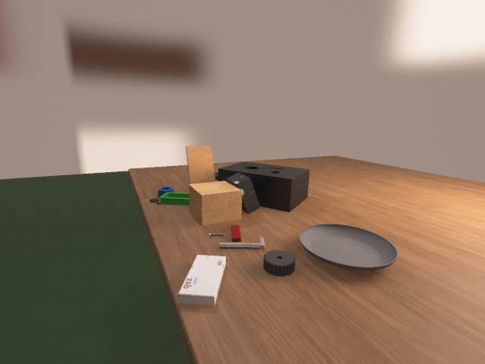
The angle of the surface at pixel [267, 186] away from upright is 0°.
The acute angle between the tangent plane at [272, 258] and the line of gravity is 90°.
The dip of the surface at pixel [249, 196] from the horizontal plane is 90°.
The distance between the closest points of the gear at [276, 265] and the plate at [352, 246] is 2.6 cm.
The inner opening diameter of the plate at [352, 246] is 14.1 cm.
